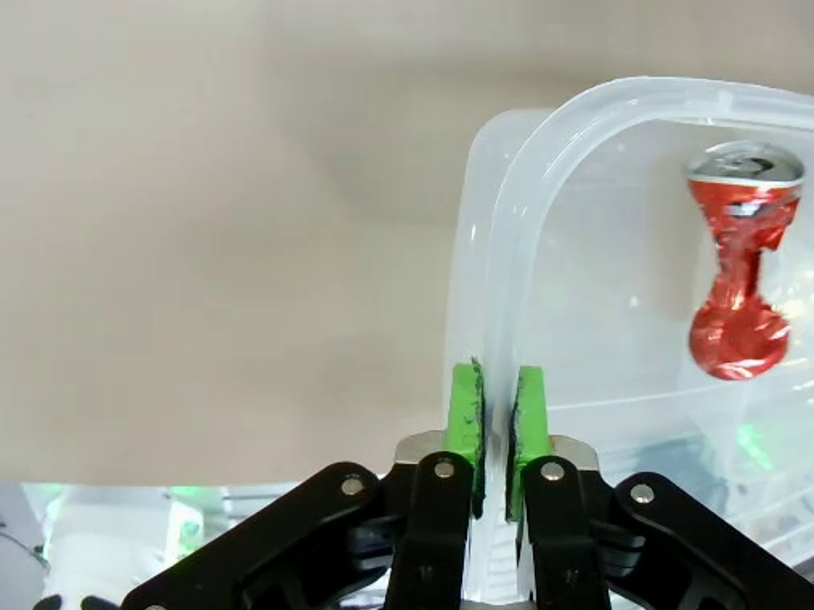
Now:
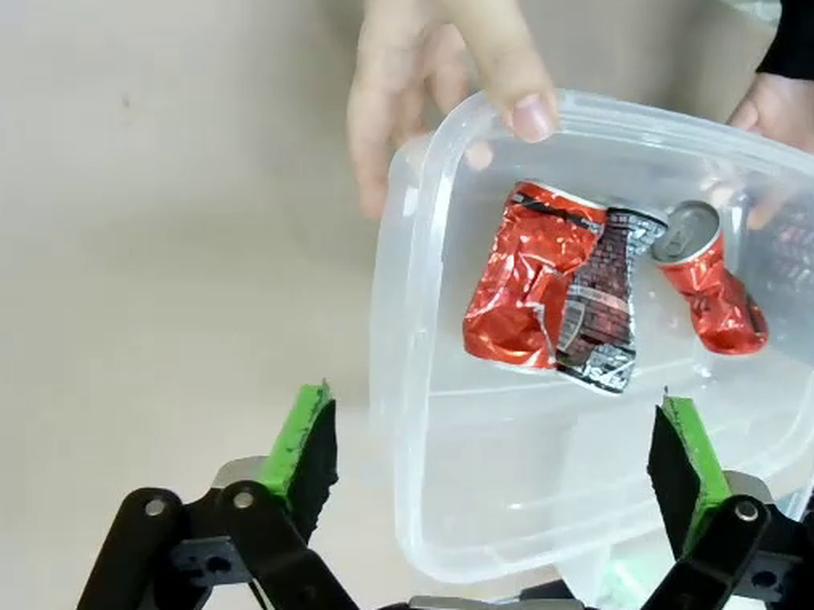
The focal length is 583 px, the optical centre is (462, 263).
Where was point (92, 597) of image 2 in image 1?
on the gripper
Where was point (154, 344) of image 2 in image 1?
[199, 81]
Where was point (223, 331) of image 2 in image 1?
[280, 61]
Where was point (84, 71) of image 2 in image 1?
out of view
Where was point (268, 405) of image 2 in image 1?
[334, 155]
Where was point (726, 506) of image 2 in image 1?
on the gripper
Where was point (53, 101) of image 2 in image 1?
out of view
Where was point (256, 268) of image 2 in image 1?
out of view
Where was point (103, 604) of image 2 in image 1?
on the gripper
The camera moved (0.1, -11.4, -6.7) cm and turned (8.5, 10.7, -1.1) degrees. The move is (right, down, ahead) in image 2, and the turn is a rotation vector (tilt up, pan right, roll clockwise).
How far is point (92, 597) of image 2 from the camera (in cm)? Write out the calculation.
In image 1: it moves with the camera, so can't triangulate
Depth ≈ 7.1 cm
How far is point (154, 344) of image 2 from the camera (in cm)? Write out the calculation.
In image 1: (199, 81)
Lens distortion: too large to triangulate
Depth ≈ 33.7 cm
